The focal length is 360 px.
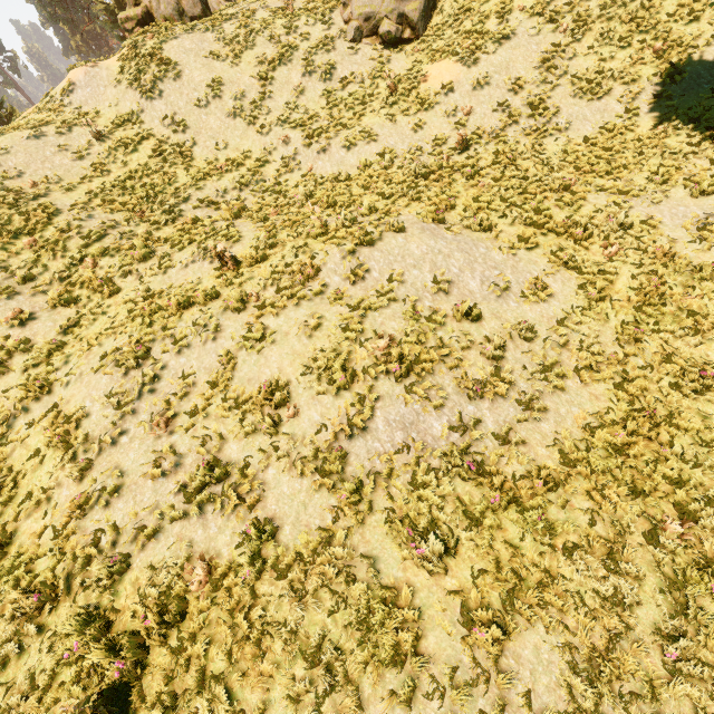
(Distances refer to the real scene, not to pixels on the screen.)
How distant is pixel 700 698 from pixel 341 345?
724cm

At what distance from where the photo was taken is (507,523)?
19.0 ft

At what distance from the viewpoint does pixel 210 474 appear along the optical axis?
665 centimetres

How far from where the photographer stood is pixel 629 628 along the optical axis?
4820 millimetres

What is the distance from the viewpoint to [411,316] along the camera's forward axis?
8.34 meters

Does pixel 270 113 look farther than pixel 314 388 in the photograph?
Yes

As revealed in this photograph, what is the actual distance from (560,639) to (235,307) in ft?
27.9

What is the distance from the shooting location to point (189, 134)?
48.6 ft

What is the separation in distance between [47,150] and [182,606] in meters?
17.6

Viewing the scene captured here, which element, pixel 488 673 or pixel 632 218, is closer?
pixel 488 673

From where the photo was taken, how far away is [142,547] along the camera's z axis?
6.04 metres

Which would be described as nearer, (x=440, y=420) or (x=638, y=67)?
(x=440, y=420)

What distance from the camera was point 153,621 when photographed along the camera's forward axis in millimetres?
4988

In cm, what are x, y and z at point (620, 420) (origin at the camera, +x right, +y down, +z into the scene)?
(526, 126, 712)

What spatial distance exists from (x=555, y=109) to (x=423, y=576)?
15.8 metres

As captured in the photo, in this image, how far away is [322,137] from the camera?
14102mm

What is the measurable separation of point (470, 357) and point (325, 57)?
15.8 metres

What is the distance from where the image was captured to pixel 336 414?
23.1ft

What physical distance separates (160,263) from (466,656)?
11.4 metres

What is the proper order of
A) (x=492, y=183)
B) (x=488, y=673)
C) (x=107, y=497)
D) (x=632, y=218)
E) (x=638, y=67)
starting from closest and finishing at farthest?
(x=488, y=673)
(x=107, y=497)
(x=632, y=218)
(x=492, y=183)
(x=638, y=67)

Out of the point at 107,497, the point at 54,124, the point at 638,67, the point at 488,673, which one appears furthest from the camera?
the point at 54,124

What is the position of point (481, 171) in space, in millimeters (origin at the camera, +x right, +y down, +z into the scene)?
(4086, -6101, 11727)

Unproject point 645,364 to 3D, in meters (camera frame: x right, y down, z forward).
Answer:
(6.26, 0.16, 7.75)
